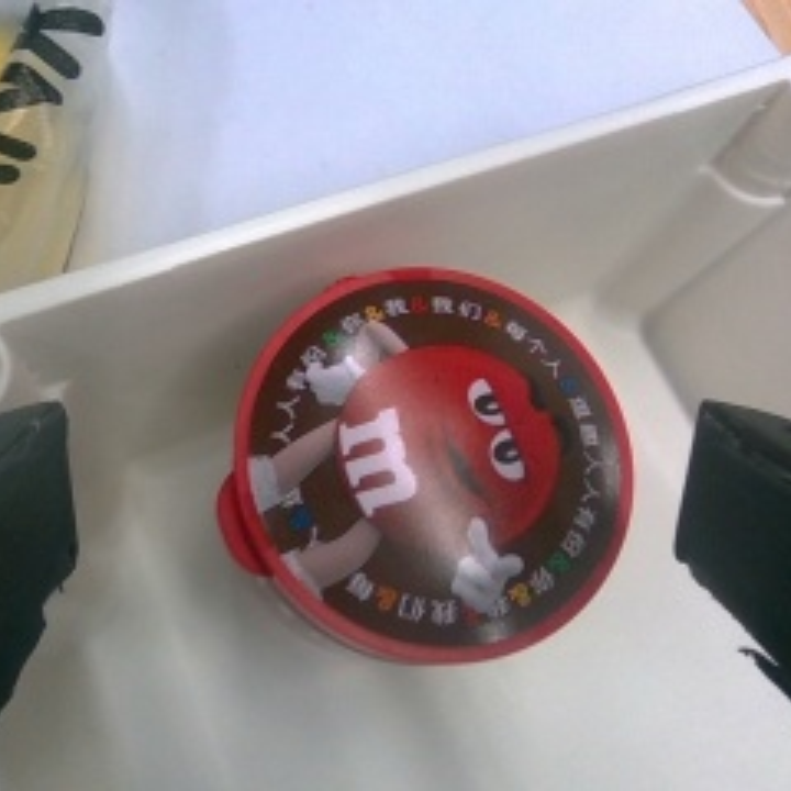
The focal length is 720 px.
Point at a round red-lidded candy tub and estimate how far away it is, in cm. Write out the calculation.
Pixel: (426, 496)
Edges: (240, 419), (626, 515)
Size in pixels = sqrt((626 - 240)^2 + (515 - 419)^2) = 398 px
Physical size ≈ 6.2 cm
Distance = focal length * physical size / size in pixels = 720 * 6.2 / 398 = 11.2 cm
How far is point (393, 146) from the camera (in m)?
0.225
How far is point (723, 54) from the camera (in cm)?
25.5
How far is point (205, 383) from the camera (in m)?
0.155
